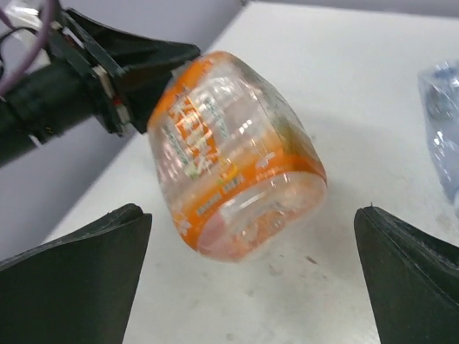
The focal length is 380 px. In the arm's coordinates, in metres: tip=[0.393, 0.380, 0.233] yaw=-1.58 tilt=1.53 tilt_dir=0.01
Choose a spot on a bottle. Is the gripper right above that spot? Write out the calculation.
Bottle: at (239, 167)
Where the gripper would land: (370, 338)
Error right in the image ≈ -0.032 m
Error up in the image ≈ 0.067 m
Image right, in the arm's axes = (cos(yaw), sin(yaw)) = (cos(-1.58), sin(-1.58)) = (-0.009, -1.000)
Image up, in the arm's axes = (-sin(yaw), cos(yaw)) = (1.000, -0.009)
Move = error right * image right + error up * image up = -0.032 * (-0.009, -1.000) + 0.067 * (1.000, -0.009) = (0.067, 0.031) m
New position = tip + move = (0.393, 0.380) + (0.067, 0.031) = (0.460, 0.411) m
Length of the move = sqrt(0.067^2 + 0.031^2) = 0.074 m
Lined up (within 0.02 m)? 0.074 >= 0.02, so no
